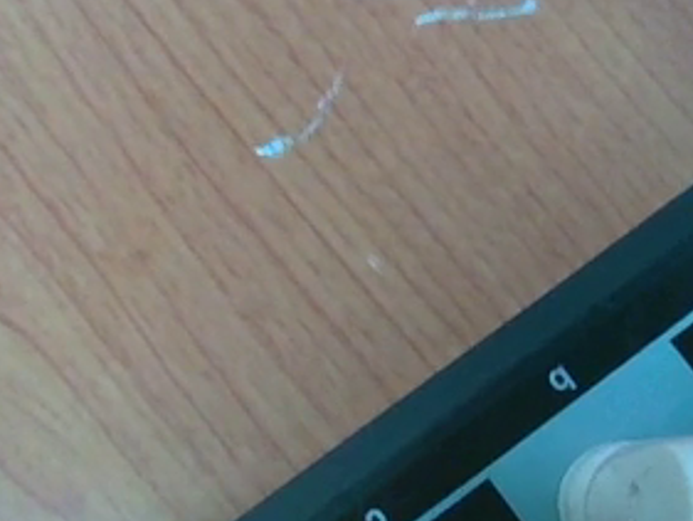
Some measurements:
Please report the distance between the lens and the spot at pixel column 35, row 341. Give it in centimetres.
about 15.3 cm

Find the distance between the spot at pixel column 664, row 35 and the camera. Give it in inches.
about 6.3 in

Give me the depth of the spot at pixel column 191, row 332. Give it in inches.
about 6.0 in

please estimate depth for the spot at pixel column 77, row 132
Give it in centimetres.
about 16.0 cm

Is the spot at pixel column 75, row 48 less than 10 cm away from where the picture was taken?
no

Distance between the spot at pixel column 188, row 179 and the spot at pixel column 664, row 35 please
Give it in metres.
about 0.082 m

